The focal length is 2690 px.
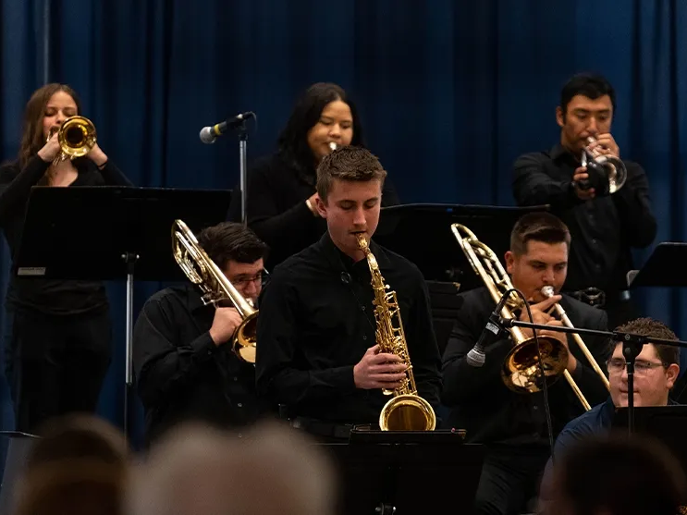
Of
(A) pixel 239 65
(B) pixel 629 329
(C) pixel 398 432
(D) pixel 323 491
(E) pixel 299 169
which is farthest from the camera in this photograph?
(A) pixel 239 65

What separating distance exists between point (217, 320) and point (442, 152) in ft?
17.3

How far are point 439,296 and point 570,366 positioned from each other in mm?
676

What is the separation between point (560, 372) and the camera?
11.0 m

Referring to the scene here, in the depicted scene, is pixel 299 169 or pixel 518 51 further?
pixel 518 51

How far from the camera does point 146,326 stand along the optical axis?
1128 cm

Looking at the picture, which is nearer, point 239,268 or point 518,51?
point 239,268

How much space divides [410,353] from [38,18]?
6645mm

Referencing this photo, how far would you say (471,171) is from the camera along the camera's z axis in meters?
15.8

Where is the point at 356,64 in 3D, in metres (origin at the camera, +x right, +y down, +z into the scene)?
(0.08, -1.14, 15.90)

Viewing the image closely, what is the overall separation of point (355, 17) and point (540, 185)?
336 cm

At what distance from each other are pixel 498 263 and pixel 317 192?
2649mm

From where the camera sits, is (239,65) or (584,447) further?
(239,65)

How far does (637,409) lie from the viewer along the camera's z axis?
8479 millimetres

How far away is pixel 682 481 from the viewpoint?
11.9 ft

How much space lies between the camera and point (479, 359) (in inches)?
370

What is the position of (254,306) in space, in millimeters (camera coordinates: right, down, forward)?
(-361, 199, 10963)

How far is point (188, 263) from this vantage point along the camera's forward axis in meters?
11.3

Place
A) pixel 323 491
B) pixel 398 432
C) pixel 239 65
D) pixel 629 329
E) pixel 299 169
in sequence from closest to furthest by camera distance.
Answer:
pixel 323 491 → pixel 398 432 → pixel 629 329 → pixel 299 169 → pixel 239 65

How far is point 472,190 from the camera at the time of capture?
15863 mm

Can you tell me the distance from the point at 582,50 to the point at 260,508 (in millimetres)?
13055

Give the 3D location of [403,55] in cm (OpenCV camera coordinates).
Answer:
(35, -119, 1590)

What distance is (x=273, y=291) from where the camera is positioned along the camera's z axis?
9.02 metres
